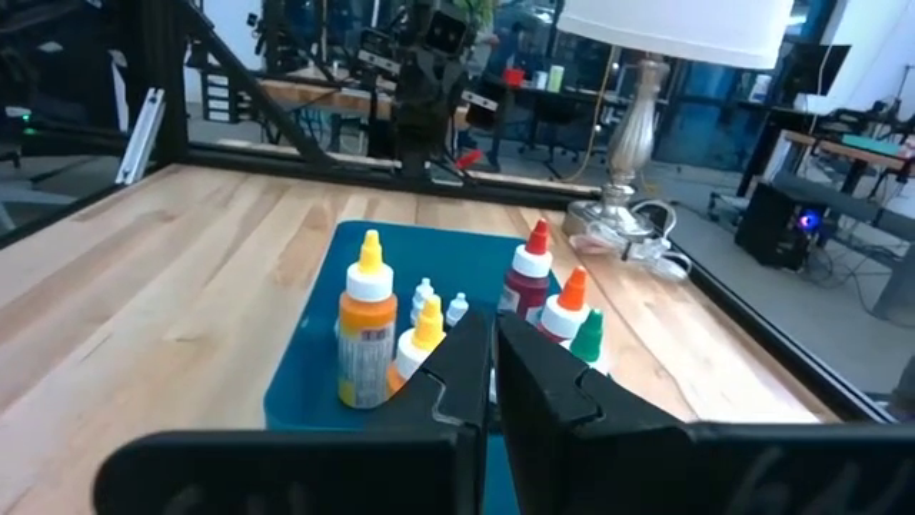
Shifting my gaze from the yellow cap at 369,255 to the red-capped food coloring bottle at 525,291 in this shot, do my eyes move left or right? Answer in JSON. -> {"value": "right"}
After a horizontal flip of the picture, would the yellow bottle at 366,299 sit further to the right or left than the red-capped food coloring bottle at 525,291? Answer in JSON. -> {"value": "right"}
